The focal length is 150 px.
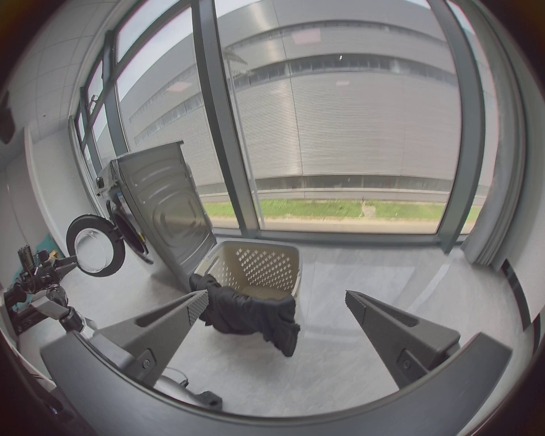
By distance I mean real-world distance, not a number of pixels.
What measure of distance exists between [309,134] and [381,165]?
449mm

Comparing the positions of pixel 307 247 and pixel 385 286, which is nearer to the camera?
pixel 385 286

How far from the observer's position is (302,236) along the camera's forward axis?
108.2cm

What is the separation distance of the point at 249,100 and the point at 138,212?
2.710ft

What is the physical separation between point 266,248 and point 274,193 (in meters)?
0.507

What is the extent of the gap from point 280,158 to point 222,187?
0.527m

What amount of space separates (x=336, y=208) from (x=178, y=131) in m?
1.334

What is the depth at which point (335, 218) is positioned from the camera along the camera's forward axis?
0.978 m

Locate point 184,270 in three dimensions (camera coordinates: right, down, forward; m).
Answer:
(-0.498, 0.296, 0.723)

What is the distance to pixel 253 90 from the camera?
0.681 m

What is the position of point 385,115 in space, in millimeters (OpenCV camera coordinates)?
(587, -533, 555)

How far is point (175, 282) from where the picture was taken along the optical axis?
732mm

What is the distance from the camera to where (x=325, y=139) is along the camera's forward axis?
28.50 inches

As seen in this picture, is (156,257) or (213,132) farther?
(213,132)

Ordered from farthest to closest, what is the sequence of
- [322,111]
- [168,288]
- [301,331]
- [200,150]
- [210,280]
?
[200,150] > [168,288] > [322,111] > [301,331] > [210,280]

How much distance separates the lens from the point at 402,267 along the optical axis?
2.281 feet

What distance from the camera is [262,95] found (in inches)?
26.99

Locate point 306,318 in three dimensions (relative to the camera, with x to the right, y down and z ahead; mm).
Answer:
(160, 476, 608)

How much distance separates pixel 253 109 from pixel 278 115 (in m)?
0.152

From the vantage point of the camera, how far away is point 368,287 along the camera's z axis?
664 mm

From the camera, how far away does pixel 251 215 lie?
1091 millimetres

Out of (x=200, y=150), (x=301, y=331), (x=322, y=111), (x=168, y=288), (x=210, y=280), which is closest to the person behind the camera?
(x=210, y=280)
